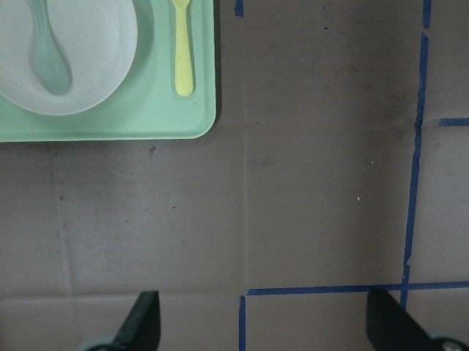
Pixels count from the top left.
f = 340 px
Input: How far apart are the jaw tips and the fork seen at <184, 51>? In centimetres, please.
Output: My estimate: 34 centimetres.
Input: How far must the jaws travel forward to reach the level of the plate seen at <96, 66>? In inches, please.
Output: Roughly 11 inches.
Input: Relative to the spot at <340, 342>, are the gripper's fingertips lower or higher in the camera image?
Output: In the camera image, the gripper's fingertips appear higher than the spot at <340, 342>.
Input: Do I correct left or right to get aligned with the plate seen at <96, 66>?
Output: I'd say left.
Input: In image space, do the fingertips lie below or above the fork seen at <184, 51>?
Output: The fingertips appear below the fork seen at <184, 51> in the photo.
